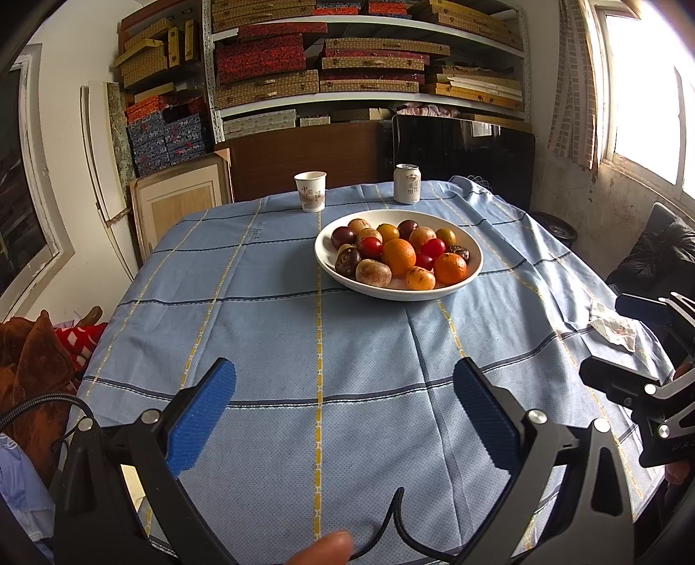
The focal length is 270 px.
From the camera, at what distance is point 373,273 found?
1.048ft

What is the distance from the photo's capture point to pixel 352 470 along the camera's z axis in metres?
0.18

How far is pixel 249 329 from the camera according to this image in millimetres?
316

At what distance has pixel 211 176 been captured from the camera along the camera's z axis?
118.9 centimetres

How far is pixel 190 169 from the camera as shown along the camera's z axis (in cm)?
116.2

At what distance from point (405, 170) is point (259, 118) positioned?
1041mm

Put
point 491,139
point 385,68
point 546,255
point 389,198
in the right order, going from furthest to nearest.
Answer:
point 491,139
point 385,68
point 389,198
point 546,255

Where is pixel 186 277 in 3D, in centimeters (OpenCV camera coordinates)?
(-27.6, -1.7, 41.2)

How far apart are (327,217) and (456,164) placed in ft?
3.57

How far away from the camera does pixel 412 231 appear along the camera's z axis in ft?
1.31

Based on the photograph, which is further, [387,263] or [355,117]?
[355,117]

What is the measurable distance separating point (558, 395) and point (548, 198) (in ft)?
5.57

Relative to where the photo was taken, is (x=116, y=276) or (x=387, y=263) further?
(x=116, y=276)

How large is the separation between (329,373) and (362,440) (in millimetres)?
80

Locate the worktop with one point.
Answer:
(269, 348)

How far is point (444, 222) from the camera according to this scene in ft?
1.50

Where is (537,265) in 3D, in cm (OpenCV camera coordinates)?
(34.8, -3.8, 38.7)

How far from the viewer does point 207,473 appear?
0.17m
